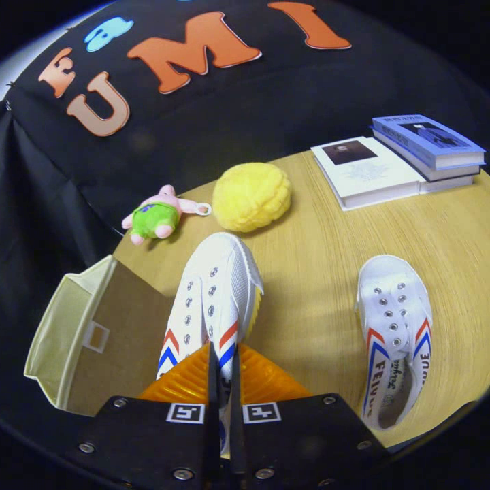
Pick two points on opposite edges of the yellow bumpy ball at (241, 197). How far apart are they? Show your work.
Physical span ≈ 14.5 cm
Edges: (212, 197), (290, 197)
Span in pixels = 290 - 212 = 78 px
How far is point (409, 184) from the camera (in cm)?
27.6
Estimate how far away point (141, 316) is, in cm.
29.4
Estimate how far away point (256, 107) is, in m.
0.541
